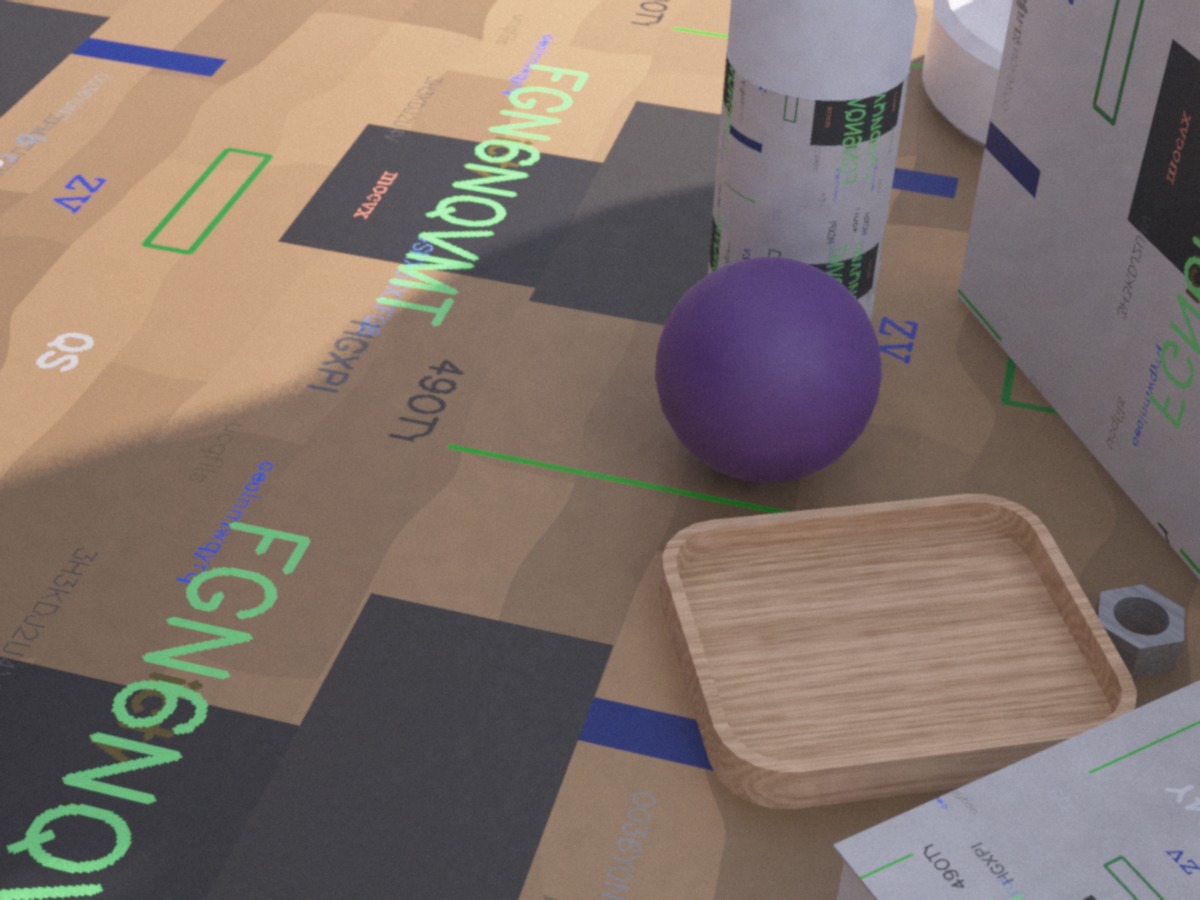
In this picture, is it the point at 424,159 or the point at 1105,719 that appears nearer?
the point at 1105,719

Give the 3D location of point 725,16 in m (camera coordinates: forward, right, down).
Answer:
(0.681, 0.047, -0.162)

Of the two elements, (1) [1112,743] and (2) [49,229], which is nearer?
(1) [1112,743]

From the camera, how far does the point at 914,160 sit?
60.2 cm

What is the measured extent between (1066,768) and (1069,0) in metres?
0.201

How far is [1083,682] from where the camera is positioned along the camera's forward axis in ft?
1.360

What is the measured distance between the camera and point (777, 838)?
0.381m

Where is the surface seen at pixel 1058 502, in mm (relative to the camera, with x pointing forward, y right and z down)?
(468, 118, 13)

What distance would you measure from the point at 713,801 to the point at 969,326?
197 millimetres

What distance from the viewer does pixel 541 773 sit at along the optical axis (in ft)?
1.287

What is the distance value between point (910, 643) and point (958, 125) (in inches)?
9.79

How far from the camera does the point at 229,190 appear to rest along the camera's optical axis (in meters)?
0.573

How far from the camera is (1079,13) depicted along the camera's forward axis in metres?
0.452

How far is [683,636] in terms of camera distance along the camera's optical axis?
41.1 centimetres

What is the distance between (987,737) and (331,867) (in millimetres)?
140

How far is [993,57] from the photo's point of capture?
590 millimetres

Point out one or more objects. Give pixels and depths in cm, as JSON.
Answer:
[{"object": "ball", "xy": [768, 369], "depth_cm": 43.2}]

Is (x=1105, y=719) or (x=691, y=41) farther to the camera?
(x=691, y=41)
